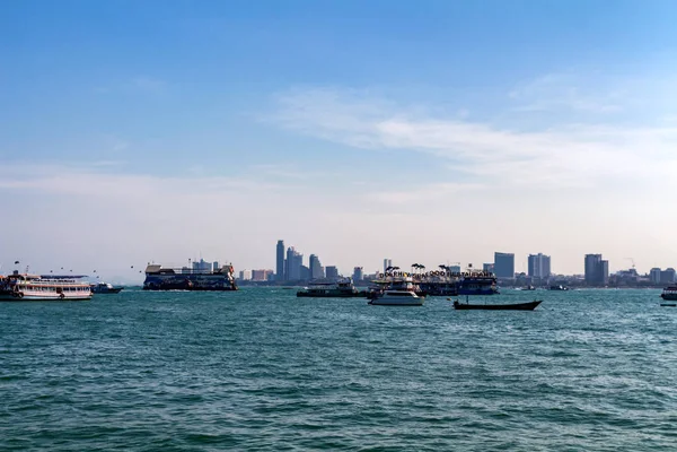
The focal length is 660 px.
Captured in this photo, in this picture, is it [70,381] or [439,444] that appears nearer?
[439,444]

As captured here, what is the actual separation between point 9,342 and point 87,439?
157 ft

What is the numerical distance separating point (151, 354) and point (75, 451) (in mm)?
34153

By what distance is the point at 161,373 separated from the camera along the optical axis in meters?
50.7

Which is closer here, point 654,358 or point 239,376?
point 239,376

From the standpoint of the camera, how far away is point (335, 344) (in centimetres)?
7462

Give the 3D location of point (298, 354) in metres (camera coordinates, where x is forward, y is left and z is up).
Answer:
(63.88, 3.90, -12.46)

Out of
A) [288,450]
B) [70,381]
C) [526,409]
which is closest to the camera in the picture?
[288,450]

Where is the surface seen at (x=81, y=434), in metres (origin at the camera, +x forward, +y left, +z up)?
(32.19, 12.58, -10.21)

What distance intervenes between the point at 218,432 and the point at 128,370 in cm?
2264

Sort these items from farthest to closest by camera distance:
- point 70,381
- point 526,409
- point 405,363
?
point 405,363 → point 70,381 → point 526,409

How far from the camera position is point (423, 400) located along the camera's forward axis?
132 ft

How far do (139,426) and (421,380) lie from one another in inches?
855

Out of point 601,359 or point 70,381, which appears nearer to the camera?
point 70,381

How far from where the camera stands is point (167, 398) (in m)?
40.6

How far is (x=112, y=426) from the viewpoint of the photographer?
33688 millimetres

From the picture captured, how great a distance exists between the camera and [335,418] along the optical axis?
3562cm

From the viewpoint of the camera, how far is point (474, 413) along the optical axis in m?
36.9

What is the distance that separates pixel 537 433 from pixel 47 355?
156ft

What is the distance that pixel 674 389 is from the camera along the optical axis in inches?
1778

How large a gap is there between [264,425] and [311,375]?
16.3 meters

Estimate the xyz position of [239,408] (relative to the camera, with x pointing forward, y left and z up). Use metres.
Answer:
(37.84, 5.69, -10.50)

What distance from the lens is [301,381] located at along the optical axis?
156ft
